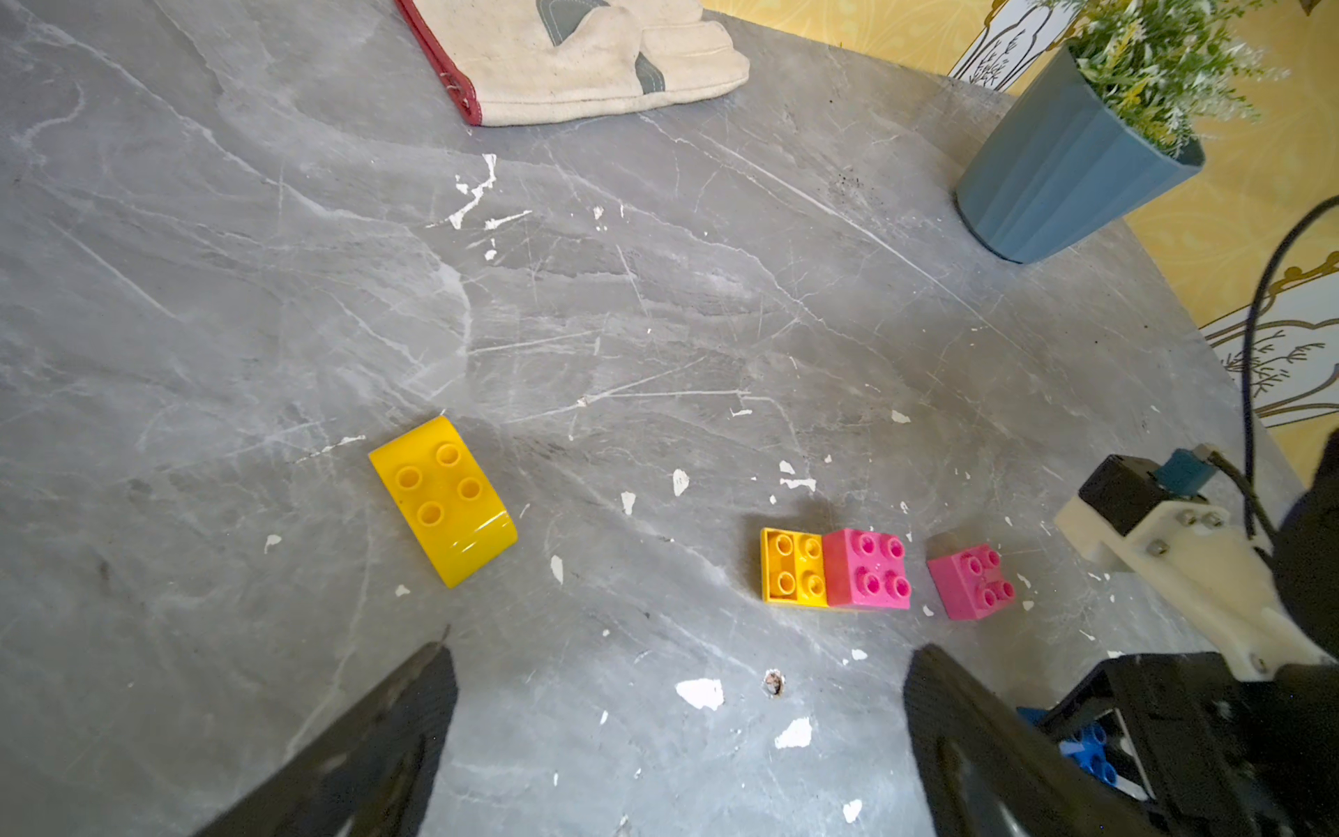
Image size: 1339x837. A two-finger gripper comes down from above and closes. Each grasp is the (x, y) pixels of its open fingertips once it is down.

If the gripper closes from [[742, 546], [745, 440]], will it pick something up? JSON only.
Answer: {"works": false, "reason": "misses"}

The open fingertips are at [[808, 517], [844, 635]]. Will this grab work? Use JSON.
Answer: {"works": true}

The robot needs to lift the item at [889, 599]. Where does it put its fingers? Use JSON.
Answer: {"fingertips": [[815, 517], [821, 636]]}

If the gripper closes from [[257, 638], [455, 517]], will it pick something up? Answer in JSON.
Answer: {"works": false, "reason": "finger_hits_object"}

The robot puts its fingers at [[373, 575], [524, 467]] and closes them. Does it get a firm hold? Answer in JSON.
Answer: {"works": true}

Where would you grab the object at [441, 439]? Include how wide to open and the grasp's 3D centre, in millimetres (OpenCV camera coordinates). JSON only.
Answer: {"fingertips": [[381, 542], [505, 466]], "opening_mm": 54, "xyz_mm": [-96, 38, 198]}

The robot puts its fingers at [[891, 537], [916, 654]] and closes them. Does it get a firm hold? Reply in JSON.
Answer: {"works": false, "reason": "misses"}

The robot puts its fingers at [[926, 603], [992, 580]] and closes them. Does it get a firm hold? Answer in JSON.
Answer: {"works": true}

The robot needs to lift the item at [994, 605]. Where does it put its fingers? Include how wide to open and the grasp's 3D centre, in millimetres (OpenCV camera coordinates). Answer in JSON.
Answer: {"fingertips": [[934, 533], [965, 644]], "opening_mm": 56, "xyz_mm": [156, 96, 265]}

